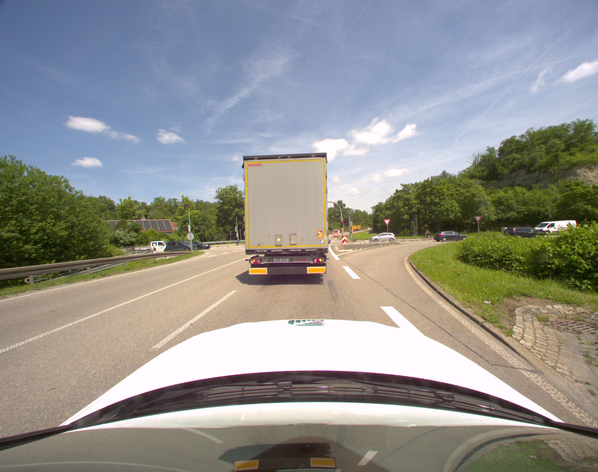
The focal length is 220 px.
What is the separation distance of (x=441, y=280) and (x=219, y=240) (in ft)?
177

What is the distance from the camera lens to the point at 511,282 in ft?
17.5

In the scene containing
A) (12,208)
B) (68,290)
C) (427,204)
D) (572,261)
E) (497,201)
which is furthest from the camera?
(497,201)

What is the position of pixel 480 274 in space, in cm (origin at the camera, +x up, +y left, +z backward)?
(-111, -498, -627)

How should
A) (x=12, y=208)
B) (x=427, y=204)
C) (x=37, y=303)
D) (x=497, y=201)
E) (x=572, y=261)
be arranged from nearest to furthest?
1. (x=572, y=261)
2. (x=37, y=303)
3. (x=12, y=208)
4. (x=427, y=204)
5. (x=497, y=201)

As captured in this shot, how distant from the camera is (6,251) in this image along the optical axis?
1243cm

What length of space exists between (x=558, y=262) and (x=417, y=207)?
4785cm

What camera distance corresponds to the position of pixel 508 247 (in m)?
8.25

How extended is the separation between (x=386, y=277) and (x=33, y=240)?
815 inches

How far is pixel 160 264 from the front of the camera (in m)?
13.2

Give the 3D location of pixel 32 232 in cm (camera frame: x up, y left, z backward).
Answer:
(13, 1650, -1365)

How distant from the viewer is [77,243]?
1562 centimetres

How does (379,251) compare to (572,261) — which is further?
(379,251)

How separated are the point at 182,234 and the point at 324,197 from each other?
6447 cm

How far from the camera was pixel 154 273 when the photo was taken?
34.0 ft

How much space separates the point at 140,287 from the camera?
7.15m

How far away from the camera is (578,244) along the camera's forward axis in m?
5.16

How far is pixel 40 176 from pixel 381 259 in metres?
24.4

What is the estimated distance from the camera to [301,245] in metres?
6.78

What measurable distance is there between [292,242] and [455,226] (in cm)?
7336

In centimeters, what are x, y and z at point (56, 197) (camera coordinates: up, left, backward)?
(239, 1599, -1449)

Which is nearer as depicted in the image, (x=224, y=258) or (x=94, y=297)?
(x=94, y=297)

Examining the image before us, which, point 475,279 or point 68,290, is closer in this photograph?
point 475,279
